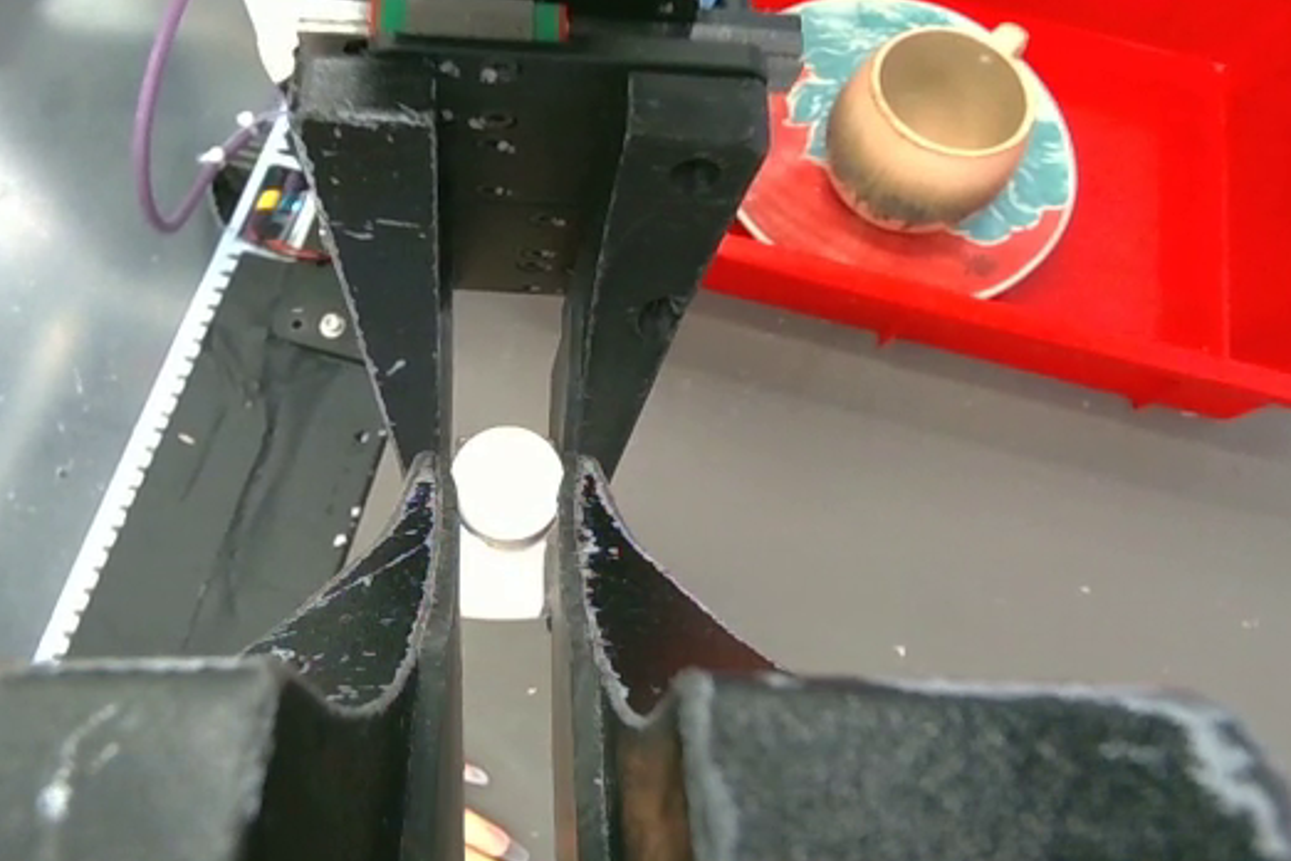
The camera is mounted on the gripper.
Operator: If something moved straight from the lens to each object at the same pace, which trip, to the brown cup or the white cylindrical cap at <508, 473>, would be quicker?
Robot: The white cylindrical cap.
Operator: If this photo were converted to a disparity image with closer points shown lighter, which would be lighter, the brown cup or the white cylindrical cap at <508, 473>?
Robot: The white cylindrical cap.
Operator: Suppose wrapping paper unrolled sideways across the frame reached the white cylindrical cap at <508, 473> first and the brown cup second. Which edge, right or left, did it start at?
Robot: Left.
Operator: Looking at a transparency of this image from its reverse side, is the brown cup to the left or right?
Robot: Left.
